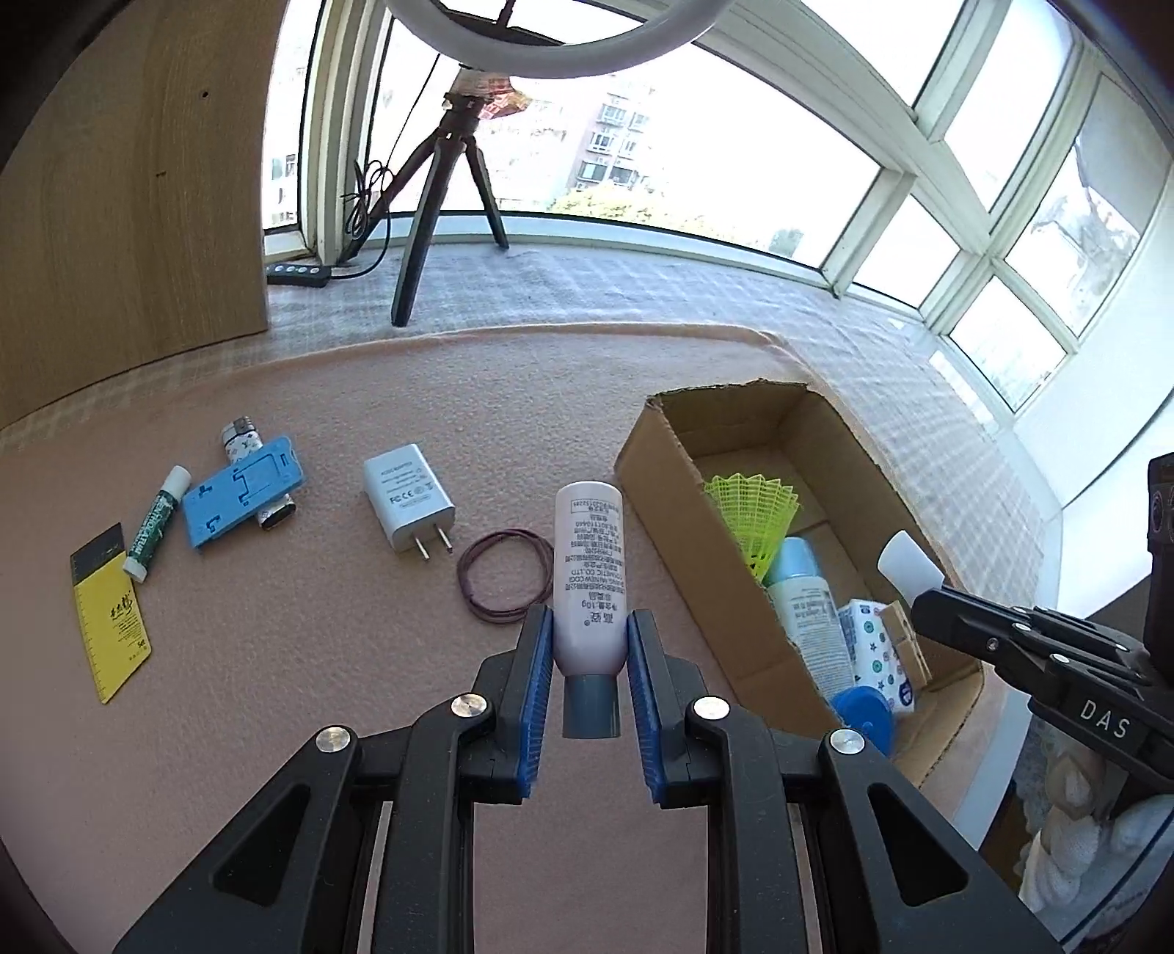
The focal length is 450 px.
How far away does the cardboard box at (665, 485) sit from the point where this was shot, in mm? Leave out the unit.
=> 239
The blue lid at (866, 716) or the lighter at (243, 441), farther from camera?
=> lighter
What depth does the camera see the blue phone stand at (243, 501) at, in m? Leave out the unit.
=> 0.187
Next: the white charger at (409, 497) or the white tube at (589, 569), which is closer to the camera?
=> white tube
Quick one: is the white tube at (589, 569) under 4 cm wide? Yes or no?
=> yes
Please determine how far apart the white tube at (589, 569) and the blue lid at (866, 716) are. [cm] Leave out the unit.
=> 17.9
